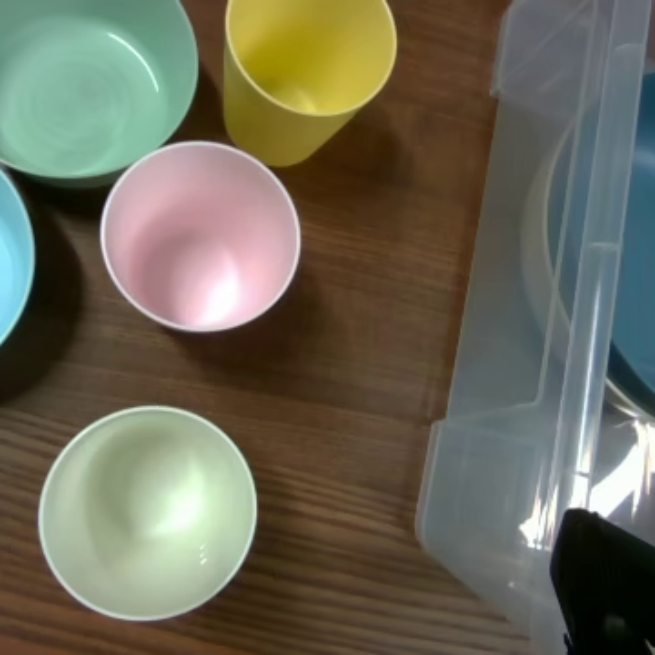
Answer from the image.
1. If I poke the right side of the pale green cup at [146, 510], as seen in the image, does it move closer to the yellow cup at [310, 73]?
no
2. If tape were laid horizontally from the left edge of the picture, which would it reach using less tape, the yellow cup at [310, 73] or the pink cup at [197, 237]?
the pink cup
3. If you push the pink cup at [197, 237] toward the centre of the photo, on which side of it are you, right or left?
left
